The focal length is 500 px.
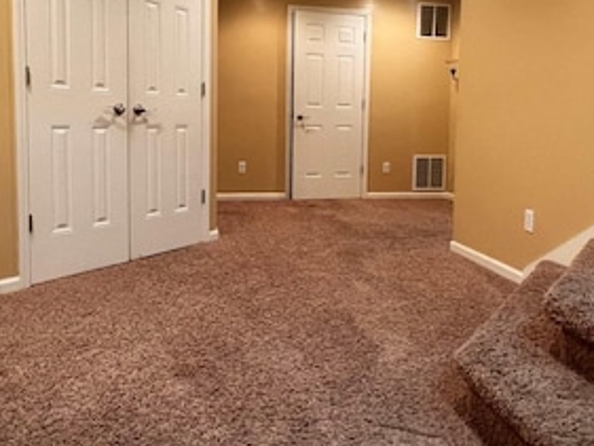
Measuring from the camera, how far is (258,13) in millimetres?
4817

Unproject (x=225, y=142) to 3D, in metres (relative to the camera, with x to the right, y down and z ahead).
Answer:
(-0.72, -0.86, 5.03)

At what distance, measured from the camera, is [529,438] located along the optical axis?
1.20m

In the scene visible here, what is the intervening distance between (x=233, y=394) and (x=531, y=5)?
87.3 inches

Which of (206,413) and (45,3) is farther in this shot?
(45,3)

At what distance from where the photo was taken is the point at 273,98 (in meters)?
5.03

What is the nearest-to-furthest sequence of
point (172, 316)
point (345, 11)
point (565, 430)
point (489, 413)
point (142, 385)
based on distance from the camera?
point (565, 430), point (489, 413), point (142, 385), point (172, 316), point (345, 11)

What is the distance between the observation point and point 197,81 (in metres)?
3.19

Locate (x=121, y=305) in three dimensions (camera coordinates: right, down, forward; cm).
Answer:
(-79, 35, 234)

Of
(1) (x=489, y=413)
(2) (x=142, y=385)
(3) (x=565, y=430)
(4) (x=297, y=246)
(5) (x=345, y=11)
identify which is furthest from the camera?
(5) (x=345, y=11)

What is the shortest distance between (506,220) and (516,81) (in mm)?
741

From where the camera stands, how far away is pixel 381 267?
2.92 metres

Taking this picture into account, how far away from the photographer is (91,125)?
266 centimetres

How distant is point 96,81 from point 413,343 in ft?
6.78

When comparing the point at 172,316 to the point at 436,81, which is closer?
the point at 172,316

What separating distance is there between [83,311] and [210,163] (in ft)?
4.72

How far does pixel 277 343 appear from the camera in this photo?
197 cm

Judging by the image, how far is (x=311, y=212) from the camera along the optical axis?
4540mm

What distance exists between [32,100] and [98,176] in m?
0.53

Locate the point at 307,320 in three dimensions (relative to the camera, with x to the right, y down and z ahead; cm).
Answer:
(5, 39, 218)

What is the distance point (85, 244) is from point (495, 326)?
2109 millimetres

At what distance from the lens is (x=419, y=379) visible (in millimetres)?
1710

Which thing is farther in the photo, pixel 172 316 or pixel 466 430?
pixel 172 316
